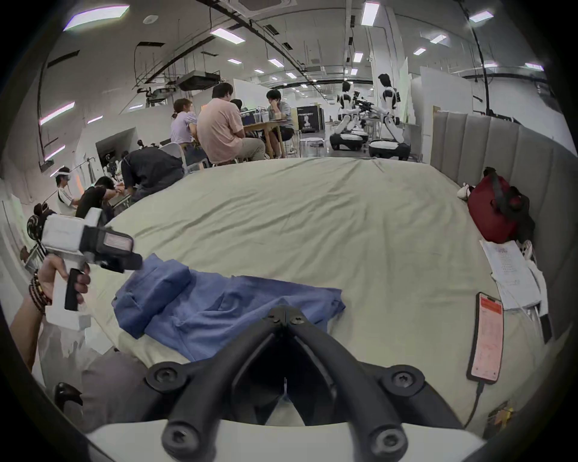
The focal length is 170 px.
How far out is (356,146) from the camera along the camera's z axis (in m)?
3.118

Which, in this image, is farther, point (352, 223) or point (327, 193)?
point (327, 193)

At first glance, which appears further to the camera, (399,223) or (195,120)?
(195,120)

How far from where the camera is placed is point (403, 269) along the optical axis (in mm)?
260

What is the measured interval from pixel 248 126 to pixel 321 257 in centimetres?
197.6

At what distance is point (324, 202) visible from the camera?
0.485 m

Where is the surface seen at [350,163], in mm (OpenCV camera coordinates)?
(318, -351, 807)

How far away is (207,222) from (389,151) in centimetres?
282.1

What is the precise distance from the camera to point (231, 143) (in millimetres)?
1439

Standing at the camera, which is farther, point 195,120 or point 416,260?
point 195,120

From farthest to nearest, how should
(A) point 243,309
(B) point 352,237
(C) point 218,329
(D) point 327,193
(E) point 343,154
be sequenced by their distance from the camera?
(E) point 343,154, (D) point 327,193, (B) point 352,237, (A) point 243,309, (C) point 218,329

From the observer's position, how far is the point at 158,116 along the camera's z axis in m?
4.486

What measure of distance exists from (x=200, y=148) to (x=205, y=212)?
1.697 meters

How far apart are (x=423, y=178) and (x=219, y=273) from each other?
2.751ft

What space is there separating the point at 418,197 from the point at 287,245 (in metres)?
0.466

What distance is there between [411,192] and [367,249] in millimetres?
361

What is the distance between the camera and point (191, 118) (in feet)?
4.620

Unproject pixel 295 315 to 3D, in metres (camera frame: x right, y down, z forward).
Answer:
(0.004, 0.048, 0.090)

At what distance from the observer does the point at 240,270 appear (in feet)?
1.013

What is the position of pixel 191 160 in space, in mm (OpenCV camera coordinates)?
(-1116, -806, 1648)

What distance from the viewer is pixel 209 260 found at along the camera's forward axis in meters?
0.339

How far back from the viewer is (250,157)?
5.818 feet

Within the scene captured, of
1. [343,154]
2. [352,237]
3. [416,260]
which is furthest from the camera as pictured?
[343,154]
